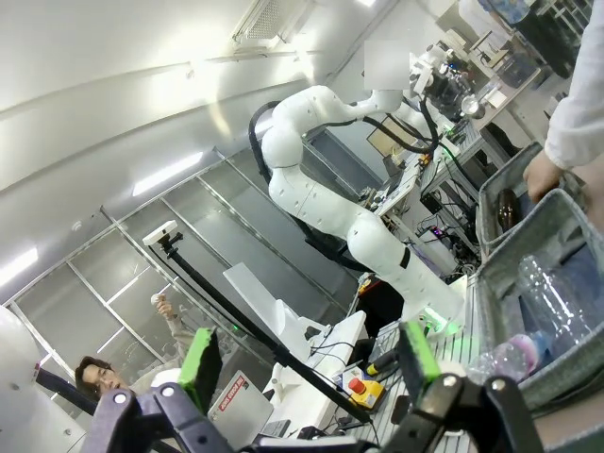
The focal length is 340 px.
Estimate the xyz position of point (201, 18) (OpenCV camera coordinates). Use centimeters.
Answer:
(-73.9, -158.2, 205.4)

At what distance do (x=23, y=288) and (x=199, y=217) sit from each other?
1.97 metres

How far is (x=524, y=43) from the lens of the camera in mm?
3418

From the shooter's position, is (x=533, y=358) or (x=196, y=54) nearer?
(x=533, y=358)

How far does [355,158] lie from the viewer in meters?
5.76

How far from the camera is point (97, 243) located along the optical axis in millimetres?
2688

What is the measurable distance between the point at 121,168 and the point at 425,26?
529.6 centimetres

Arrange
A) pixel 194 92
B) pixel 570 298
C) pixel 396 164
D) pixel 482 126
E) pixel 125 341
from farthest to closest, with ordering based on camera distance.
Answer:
pixel 396 164 > pixel 194 92 > pixel 125 341 > pixel 482 126 > pixel 570 298

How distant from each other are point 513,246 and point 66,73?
7.097 feet

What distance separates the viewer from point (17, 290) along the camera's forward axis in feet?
6.65

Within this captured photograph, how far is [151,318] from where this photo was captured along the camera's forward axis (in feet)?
8.75

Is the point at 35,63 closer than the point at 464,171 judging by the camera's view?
Yes

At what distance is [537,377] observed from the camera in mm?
273

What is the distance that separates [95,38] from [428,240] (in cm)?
270.7

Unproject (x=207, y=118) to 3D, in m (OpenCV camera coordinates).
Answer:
(-1.017, -1.235, 3.385)

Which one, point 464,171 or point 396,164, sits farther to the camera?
point 396,164

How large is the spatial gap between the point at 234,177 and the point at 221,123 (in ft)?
2.41

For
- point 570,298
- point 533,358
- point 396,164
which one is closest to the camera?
point 533,358

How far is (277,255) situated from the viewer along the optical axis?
3901 mm

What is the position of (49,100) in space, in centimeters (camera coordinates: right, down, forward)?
(-148.0, -78.0, 146.9)

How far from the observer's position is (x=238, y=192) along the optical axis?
13.216ft

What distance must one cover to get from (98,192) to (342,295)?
3.02 meters

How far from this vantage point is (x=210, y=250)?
336.7 cm
